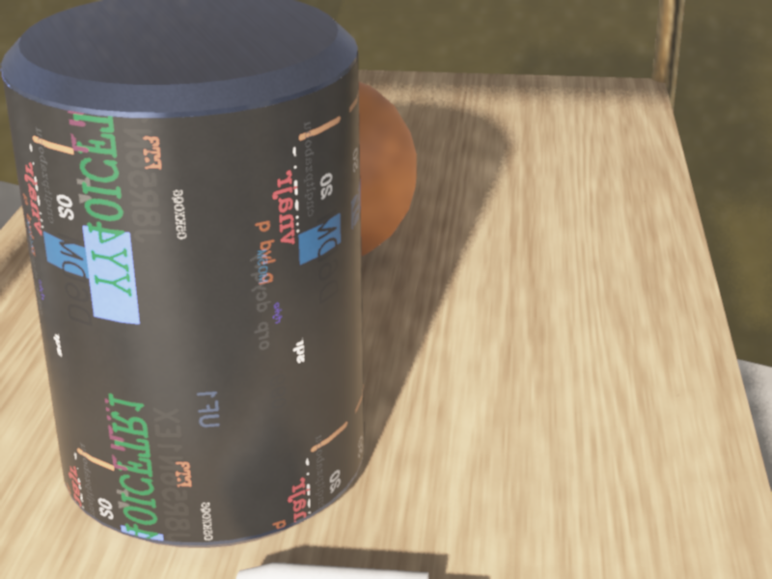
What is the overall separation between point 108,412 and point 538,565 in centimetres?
10.0

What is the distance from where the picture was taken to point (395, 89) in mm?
567

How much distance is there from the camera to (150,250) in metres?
0.253

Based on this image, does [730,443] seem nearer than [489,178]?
Yes

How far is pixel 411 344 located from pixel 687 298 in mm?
89

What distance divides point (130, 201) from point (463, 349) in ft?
0.476

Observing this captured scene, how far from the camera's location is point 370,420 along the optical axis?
1.110ft

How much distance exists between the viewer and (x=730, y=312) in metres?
2.330

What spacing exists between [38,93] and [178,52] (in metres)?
0.029

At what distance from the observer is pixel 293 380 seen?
27.6 cm

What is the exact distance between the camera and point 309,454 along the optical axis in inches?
11.33

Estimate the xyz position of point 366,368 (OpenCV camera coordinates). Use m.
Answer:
(-0.006, 0.022, 0.361)

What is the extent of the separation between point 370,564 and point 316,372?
1.78 inches

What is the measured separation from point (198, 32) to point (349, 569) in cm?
11.7

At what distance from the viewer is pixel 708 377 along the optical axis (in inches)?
14.01

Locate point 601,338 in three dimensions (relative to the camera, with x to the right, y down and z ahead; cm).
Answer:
(6.3, 1.4, 37.5)

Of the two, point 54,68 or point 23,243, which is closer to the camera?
point 54,68

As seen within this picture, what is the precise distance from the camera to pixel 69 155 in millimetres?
248

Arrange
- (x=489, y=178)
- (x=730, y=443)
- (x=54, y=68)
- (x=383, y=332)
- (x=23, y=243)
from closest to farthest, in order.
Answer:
(x=54, y=68)
(x=730, y=443)
(x=383, y=332)
(x=23, y=243)
(x=489, y=178)

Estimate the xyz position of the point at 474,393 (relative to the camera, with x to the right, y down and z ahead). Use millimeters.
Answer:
(24, 28, 349)

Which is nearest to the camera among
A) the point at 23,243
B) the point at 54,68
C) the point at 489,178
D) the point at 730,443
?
the point at 54,68

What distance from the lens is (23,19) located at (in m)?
3.982
